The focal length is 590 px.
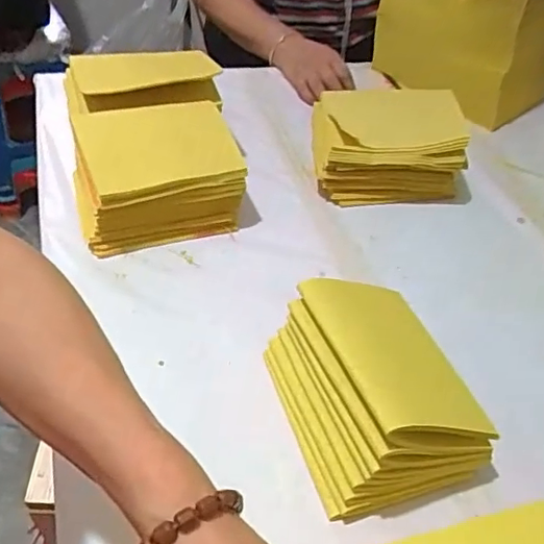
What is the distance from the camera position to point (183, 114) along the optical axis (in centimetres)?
66.6

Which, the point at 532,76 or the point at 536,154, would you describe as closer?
the point at 536,154

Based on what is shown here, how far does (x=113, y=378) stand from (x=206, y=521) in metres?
0.083

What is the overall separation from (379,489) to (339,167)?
39.1 cm

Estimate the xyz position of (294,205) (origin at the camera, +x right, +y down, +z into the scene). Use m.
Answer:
(0.027, -0.080, 0.724)

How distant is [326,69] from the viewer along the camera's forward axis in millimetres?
919

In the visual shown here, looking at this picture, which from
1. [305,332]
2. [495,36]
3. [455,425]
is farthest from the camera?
[495,36]

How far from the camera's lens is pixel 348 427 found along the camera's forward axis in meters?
0.439

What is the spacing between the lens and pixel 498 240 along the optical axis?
0.704m

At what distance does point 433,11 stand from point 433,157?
35.3 cm

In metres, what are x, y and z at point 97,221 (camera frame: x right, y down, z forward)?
(-0.178, -0.052, 0.603)

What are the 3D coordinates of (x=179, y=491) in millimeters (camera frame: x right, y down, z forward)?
(-38, 91, 244)

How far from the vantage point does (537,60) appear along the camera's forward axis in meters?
0.946

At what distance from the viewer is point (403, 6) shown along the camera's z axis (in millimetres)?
965

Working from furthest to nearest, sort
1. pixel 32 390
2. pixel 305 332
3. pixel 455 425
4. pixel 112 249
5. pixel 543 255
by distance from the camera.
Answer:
pixel 543 255 > pixel 112 249 > pixel 305 332 > pixel 455 425 > pixel 32 390

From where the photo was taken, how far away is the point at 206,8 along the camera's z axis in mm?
1088

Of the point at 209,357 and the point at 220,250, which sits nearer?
the point at 209,357

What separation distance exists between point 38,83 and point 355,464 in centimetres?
72.7

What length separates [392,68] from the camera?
3.282 ft

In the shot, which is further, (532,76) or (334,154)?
(532,76)

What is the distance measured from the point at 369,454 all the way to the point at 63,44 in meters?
1.735

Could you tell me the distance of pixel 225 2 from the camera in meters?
1.052

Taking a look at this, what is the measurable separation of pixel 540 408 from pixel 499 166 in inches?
15.24
